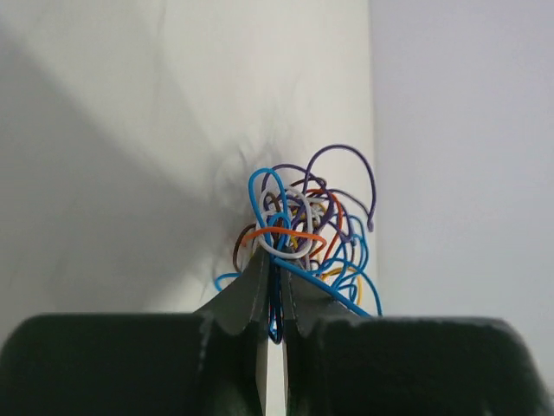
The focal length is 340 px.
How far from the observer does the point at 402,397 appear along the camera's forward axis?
0.029m

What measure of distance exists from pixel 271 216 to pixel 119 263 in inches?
2.51

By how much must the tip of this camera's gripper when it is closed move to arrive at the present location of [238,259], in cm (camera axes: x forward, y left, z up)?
(2.6, 1.9, -0.7)

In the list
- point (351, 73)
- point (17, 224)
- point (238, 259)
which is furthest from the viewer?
point (351, 73)

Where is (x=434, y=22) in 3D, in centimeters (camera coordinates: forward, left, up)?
(24.5, -11.3, 13.8)

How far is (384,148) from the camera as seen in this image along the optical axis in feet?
1.242

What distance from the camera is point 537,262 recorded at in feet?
1.417

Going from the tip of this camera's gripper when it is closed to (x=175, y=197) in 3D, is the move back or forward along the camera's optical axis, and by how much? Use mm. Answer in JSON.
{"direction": "back", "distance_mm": 21}

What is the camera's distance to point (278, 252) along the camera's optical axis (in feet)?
0.423

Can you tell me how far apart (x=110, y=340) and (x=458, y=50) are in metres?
0.300

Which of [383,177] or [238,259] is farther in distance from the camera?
[383,177]

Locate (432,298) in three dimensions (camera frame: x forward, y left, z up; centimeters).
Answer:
(64.0, -29.0, -16.1)

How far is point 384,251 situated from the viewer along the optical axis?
0.574 m

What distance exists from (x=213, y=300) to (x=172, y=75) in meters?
0.076

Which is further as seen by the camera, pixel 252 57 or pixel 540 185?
pixel 540 185

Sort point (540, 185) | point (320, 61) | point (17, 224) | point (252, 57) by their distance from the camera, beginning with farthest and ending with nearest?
point (540, 185) > point (320, 61) > point (252, 57) > point (17, 224)

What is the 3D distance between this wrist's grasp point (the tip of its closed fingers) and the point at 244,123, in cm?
6.0

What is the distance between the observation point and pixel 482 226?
1.379ft

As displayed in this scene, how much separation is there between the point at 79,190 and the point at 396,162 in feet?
1.165

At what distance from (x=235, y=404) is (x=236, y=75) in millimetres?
124

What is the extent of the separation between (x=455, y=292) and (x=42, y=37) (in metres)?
0.649

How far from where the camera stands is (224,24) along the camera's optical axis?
0.424 ft

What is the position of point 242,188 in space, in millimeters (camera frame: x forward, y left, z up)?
(169, 18, 12)

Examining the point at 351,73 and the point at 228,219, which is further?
the point at 351,73

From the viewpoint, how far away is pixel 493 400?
2.9 cm

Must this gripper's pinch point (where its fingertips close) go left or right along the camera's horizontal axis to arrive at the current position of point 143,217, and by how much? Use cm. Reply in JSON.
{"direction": "left", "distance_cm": 4.6}

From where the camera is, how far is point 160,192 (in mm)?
122
